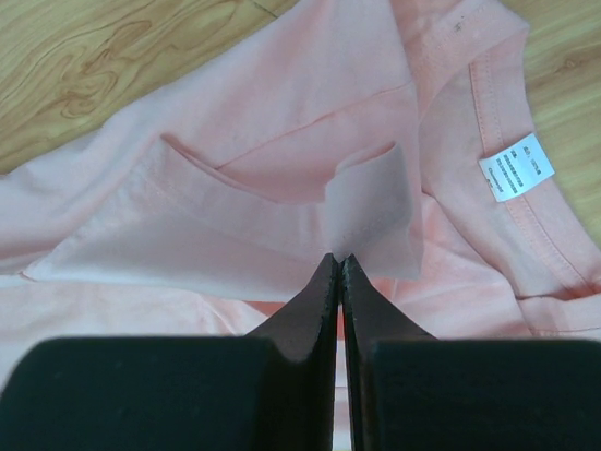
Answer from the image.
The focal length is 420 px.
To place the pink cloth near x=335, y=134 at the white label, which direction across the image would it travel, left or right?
right
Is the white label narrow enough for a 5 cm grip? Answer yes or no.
Yes.
